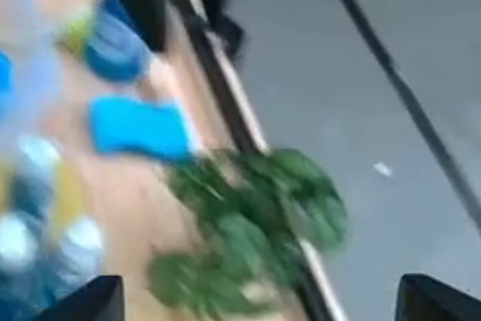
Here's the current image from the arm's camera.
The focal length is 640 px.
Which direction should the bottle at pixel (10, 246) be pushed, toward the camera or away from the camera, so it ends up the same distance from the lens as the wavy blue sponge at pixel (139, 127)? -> away from the camera
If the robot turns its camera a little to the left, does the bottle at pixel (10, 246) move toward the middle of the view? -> yes
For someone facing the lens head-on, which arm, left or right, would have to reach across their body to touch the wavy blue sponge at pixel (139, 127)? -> left
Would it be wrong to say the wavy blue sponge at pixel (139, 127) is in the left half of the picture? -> no
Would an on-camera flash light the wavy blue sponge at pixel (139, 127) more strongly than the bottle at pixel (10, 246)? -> no
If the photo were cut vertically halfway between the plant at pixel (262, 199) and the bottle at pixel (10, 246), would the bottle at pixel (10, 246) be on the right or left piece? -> left
